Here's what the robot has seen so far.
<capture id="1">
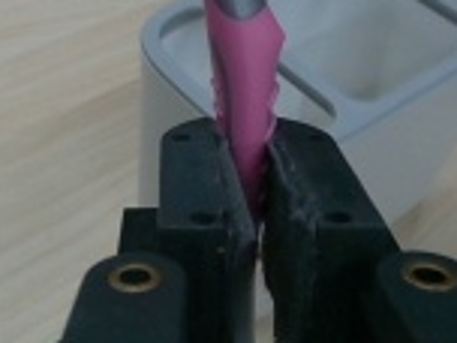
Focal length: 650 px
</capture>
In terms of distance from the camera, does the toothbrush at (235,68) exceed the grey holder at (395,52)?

no

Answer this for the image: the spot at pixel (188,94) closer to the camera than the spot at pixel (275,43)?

no

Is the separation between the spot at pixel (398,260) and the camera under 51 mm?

no

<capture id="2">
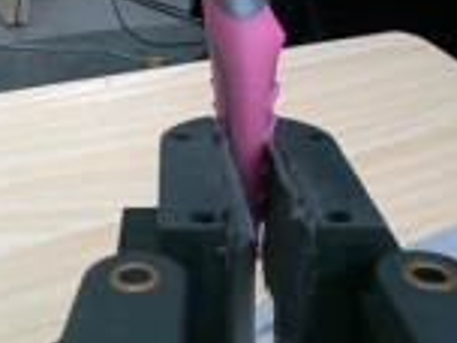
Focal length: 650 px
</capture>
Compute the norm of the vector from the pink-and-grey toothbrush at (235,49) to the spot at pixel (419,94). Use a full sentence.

The 3D distance between the pink-and-grey toothbrush at (235,49) and the spot at pixel (419,94) comes to 425 mm.

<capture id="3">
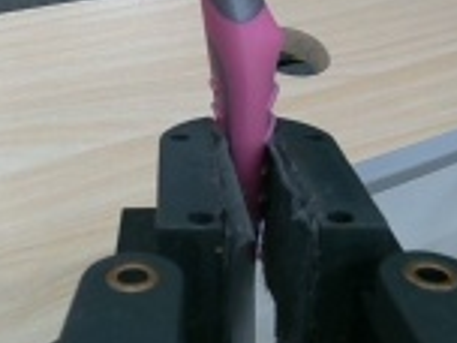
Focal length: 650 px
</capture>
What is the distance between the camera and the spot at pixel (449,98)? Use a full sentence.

The distance between the lens and the spot at pixel (449,98) is 377 mm.

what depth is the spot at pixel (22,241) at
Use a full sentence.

Relative to the camera, the spot at pixel (22,241) sits at a depth of 247 mm.

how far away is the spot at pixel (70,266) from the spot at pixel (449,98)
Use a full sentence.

A string stretched from the spot at pixel (449,98) to the spot at pixel (70,266) would measure 240 mm.

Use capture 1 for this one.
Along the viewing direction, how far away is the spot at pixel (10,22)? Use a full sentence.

Looking through the camera, the spot at pixel (10,22) is about 375 mm away.

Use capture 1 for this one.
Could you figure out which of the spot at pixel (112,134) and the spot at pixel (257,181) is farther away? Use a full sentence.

When the spot at pixel (112,134) and the spot at pixel (257,181) are compared by camera distance, the farther is the spot at pixel (112,134).

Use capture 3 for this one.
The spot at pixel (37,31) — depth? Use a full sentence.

The camera sees the spot at pixel (37,31) at a depth of 347 mm.

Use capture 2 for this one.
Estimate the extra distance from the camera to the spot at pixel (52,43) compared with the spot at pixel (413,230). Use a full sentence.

The distance from the camera to the spot at pixel (52,43) minus the distance to the spot at pixel (413,230) comes out to 1225 mm.

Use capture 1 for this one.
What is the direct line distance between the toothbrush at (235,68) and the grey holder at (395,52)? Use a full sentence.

The distance of the toothbrush at (235,68) from the grey holder at (395,52) is about 214 mm.

